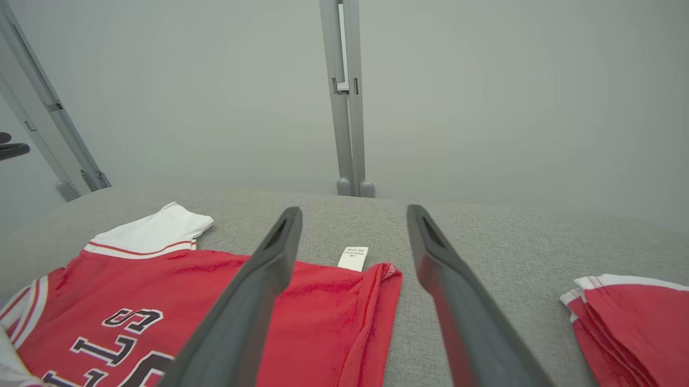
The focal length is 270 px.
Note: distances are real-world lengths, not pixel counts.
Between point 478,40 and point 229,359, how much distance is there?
62.6 centimetres

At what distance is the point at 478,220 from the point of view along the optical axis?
0.359 metres

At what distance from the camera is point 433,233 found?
0.303 ft

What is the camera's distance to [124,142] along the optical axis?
898 millimetres

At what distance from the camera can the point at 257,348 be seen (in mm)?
67

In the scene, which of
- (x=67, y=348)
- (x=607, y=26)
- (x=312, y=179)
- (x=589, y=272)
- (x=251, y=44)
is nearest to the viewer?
(x=67, y=348)

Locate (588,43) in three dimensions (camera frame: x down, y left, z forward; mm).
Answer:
(-272, -447, 463)

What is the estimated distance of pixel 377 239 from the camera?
13.03 inches

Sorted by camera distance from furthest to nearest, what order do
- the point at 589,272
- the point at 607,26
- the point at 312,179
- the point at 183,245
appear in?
the point at 312,179 → the point at 607,26 → the point at 183,245 → the point at 589,272

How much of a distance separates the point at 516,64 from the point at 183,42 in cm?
77.5

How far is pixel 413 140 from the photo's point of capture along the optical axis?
0.639 metres

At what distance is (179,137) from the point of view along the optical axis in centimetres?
82.7

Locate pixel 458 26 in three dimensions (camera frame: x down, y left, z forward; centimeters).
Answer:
(-32.0, -22.0, 50.2)

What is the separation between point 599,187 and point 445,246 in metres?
0.741

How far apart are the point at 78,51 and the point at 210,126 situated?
46.5cm

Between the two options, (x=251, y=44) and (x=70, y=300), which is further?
(x=251, y=44)

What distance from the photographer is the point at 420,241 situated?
92mm

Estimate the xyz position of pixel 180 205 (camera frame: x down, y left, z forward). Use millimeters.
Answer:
(22, 262, 419)

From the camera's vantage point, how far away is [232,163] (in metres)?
0.828

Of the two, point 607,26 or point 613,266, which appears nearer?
point 613,266

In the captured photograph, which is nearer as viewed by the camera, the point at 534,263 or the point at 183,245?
the point at 534,263

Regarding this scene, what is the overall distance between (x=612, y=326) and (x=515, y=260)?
0.111 metres

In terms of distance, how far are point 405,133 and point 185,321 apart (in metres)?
0.558
